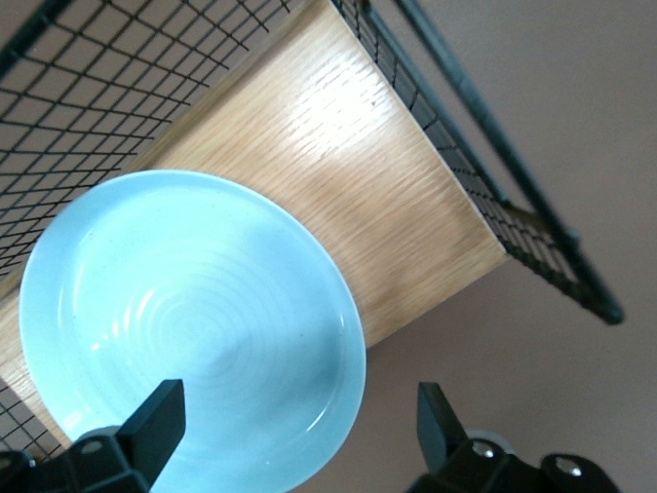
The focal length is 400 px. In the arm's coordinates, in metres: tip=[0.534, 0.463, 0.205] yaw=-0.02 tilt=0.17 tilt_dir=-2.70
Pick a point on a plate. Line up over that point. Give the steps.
Plate: at (167, 274)
Spot straight below the gripper: (322, 346)
Error right in the picture ≈ -0.083 m
Error up in the picture ≈ 0.036 m
Picture right, in the arm's axes = (cos(yaw), sin(yaw)) = (cos(-0.02), sin(-0.02)) = (1.000, -0.020)
Picture up, in the arm's axes = (-sin(yaw), cos(yaw)) = (0.020, 1.000)
Move = error right × picture right + error up × picture up = -0.083 × (1.000, -0.020) + 0.036 × (0.020, 1.000) = (-0.082, 0.038) m
Goal = tip + move = (0.534, 0.463) + (-0.082, 0.038) = (0.452, 0.501) m
Length of the move = √((-0.082)² + 0.038²) = 0.090 m
Already lined up (within 0.02 m)? 0.090 ≥ 0.02, so no
